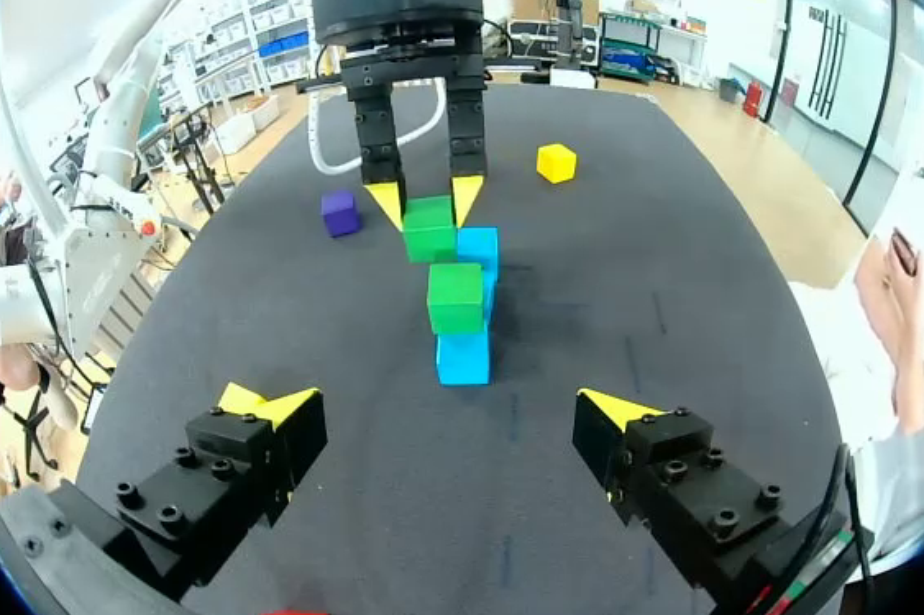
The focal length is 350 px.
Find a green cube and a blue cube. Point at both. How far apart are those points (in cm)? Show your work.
Green cube: pixel (457, 284), depth: about 19.0 cm
Blue cube: pixel (463, 355), depth: about 19.4 cm
Offset in the image plane: about 4.1 cm
Depth offset = 19.4 - 19.0 = 0.4 cm
Straight-line distance = sqrt(offset in the image plane^2 + depth offset^2) = sqrt(4.1^2 + 0.4^2) = 4.1 cm
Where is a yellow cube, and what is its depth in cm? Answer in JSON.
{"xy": [555, 163], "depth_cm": 34.2}
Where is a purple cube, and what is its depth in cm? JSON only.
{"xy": [340, 212], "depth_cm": 30.0}
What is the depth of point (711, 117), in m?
2.596
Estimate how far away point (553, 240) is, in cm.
29.7
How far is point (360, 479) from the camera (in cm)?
16.9
